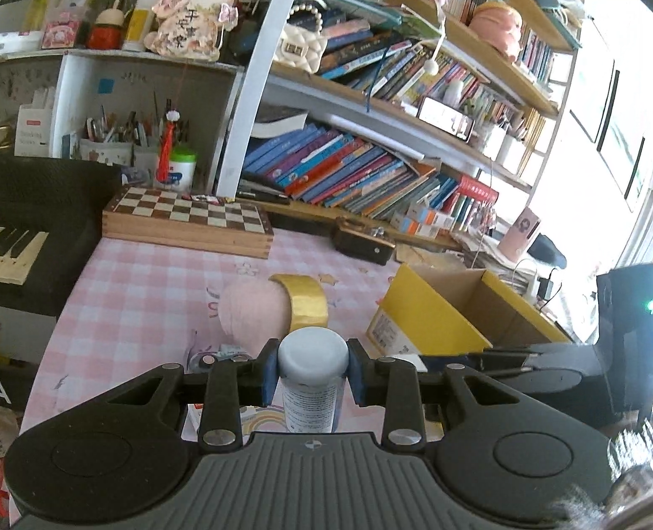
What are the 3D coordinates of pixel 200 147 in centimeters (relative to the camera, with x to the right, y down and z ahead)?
(-32.1, -30.4, 72.5)

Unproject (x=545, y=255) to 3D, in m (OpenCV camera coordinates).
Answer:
(1.075, -0.053, 1.274)

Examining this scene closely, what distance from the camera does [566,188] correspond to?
140.0cm

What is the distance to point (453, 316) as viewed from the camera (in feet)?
1.044

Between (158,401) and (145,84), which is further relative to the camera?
(145,84)

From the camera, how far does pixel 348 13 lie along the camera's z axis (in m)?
0.516

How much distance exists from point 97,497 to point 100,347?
287 mm

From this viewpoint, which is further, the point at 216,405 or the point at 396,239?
the point at 396,239

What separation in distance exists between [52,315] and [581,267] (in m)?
2.776

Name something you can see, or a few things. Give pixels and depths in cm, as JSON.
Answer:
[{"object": "book", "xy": [347, 170], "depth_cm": 74.2}, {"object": "white-capped bottle", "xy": [312, 380], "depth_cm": 11.7}]

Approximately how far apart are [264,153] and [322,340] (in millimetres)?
611

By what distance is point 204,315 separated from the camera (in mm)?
354

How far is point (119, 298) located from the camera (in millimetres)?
317

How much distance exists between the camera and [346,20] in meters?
0.536

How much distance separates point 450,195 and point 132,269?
85.5 cm

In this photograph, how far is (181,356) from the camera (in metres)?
0.288

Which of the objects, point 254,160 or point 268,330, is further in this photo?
point 254,160

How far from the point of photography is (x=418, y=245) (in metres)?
0.863
